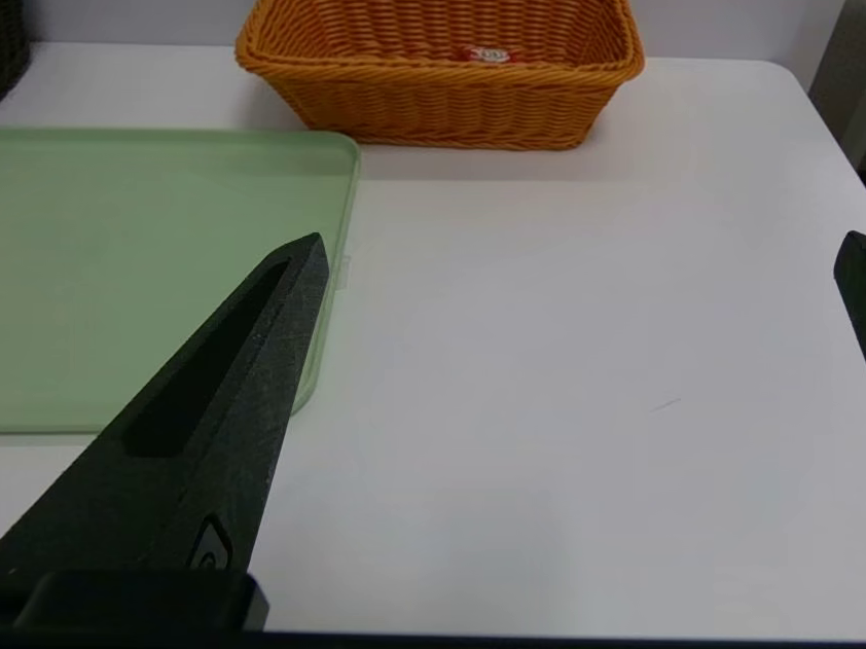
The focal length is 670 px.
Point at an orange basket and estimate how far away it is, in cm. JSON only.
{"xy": [358, 28], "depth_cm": 60.6}
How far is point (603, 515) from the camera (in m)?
0.326
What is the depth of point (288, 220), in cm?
46.4
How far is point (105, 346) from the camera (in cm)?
38.2
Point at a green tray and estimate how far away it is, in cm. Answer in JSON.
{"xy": [61, 244], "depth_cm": 43.6}
